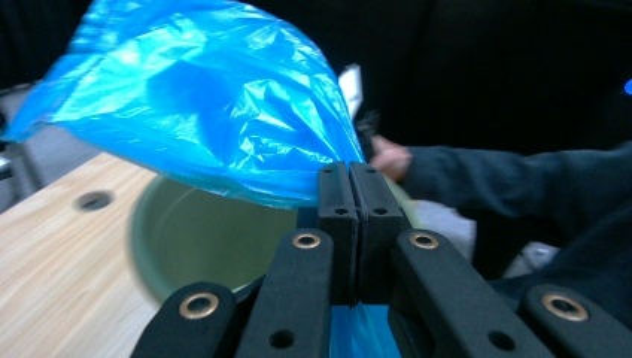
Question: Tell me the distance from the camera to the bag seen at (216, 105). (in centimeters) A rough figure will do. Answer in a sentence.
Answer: The bag seen at (216, 105) sits about 14 cm away.

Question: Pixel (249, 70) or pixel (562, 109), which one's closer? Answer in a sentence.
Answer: I'd say pixel (249, 70).

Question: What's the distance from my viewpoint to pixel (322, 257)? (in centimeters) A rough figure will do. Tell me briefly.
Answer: Close to 7 cm.

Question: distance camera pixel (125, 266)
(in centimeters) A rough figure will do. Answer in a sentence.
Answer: I'd say 41 cm.

